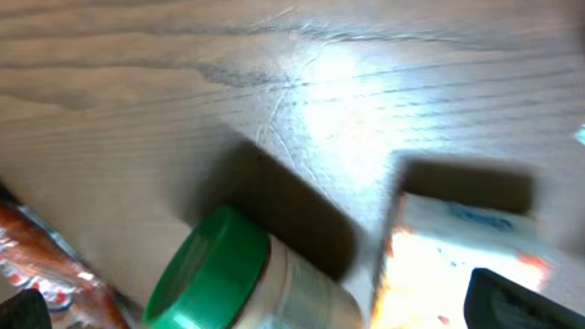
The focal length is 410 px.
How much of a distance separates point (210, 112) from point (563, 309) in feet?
0.455

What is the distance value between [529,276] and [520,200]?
0.030 meters

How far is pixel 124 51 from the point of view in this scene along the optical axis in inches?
6.62

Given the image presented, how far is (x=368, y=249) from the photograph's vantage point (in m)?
0.209

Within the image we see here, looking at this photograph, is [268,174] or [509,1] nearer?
[509,1]

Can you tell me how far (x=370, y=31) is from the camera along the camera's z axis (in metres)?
0.146

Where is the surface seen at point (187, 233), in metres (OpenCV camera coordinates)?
(-0.059, 0.039, 0.230)

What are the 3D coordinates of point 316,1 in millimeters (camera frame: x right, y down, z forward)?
(8, -56, 143)

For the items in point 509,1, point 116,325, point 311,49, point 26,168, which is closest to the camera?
point 509,1

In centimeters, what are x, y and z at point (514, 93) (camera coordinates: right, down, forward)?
(7.5, -2.4, 15.1)

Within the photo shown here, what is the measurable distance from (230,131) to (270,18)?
5.5 cm

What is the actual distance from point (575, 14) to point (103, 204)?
228 millimetres

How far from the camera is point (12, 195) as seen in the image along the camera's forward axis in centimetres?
24.4

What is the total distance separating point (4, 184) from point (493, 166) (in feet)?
0.874

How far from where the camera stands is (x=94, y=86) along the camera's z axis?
18.1cm

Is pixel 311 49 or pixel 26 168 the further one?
pixel 26 168

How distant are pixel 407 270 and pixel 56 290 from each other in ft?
0.749

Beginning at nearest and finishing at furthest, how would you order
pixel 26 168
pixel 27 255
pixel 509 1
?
pixel 509 1 < pixel 26 168 < pixel 27 255

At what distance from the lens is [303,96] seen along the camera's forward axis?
166 mm

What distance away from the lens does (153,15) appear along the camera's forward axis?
6.16 inches

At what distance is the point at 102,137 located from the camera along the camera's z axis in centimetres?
19.9

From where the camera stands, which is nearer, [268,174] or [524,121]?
[524,121]

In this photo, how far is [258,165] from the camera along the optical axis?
191 millimetres
